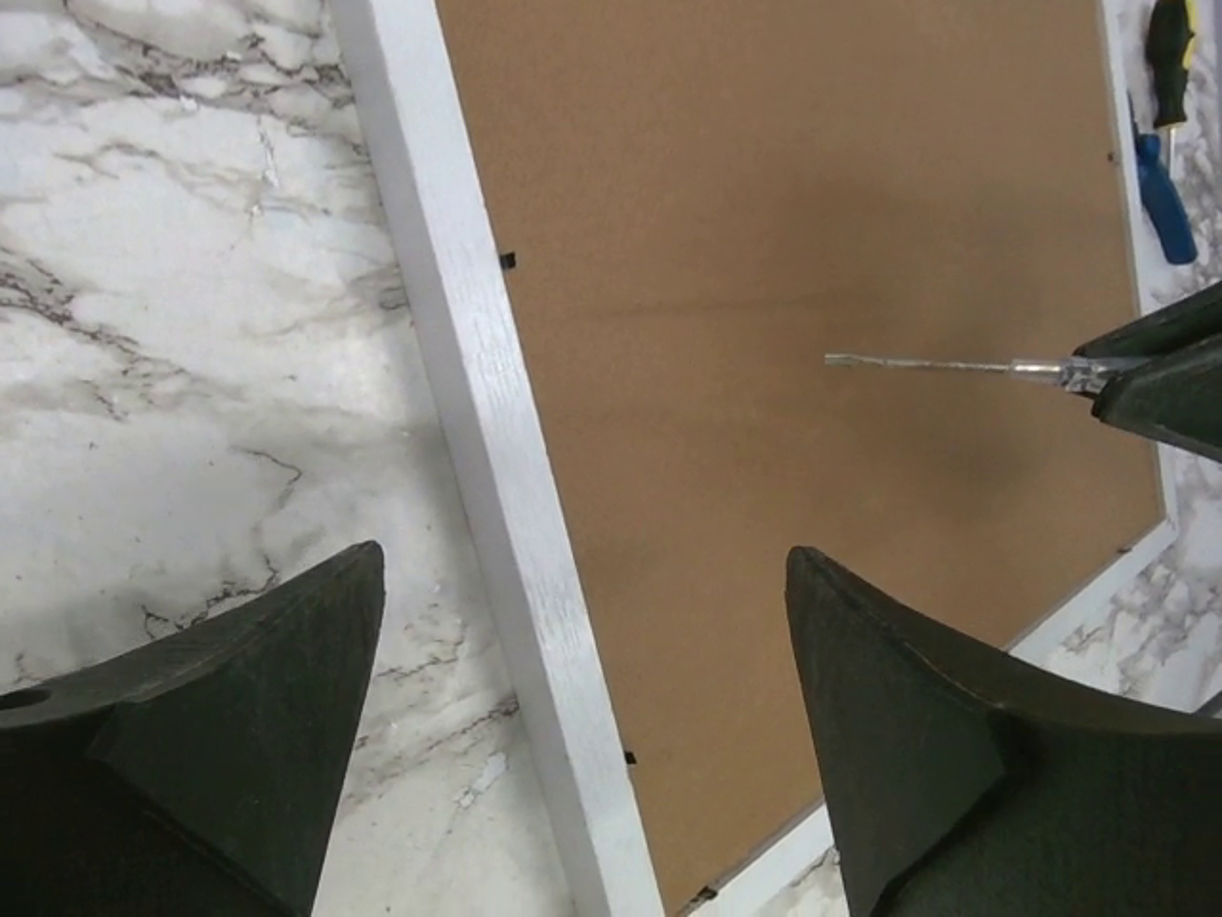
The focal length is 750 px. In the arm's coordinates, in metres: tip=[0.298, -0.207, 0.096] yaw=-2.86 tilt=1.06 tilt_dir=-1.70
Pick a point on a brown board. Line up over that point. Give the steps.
Brown board: at (736, 191)
Spot straight below the gripper: (429, 545)
Offset right in the image ≈ 0.099 m
Offset up in the image ≈ 0.119 m
Image right, in the arm's axes = (cos(yaw), sin(yaw)) = (cos(-2.86), sin(-2.86)) = (-0.961, -0.278)
Image up, in the arm's axes = (-sin(yaw), cos(yaw)) = (0.278, -0.961)
Move = offset right * image right + offset up * image up = 0.099 * (-0.961, -0.278) + 0.119 * (0.278, -0.961) = (-0.062, -0.142) m
Goal = tip + move = (0.298, -0.207) + (-0.062, -0.142) = (0.236, -0.349) m
Distance to move = sqrt((-0.062)^2 + (-0.142)^2) = 0.155 m
Already lined up (within 0.02 m)? 0.155 >= 0.02, so no
